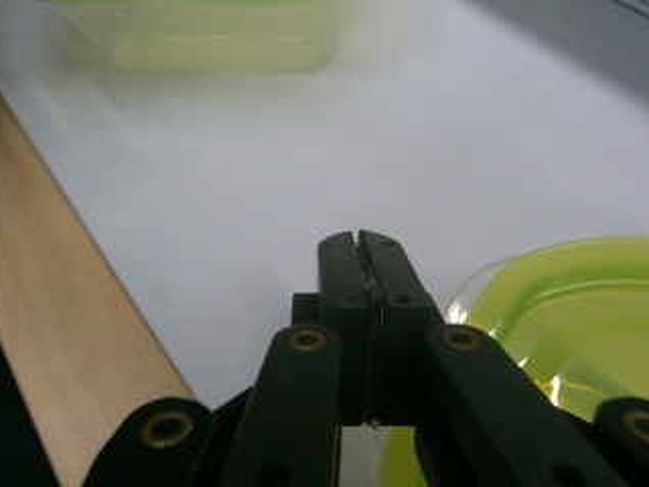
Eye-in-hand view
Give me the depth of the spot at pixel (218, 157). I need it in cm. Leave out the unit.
19.6
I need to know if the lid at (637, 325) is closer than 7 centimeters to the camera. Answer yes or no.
no
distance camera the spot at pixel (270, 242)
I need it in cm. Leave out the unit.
17.5
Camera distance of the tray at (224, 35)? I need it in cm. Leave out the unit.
22.7
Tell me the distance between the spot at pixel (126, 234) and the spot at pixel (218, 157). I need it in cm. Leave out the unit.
5.1
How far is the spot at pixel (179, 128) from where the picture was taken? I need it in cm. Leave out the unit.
20.5
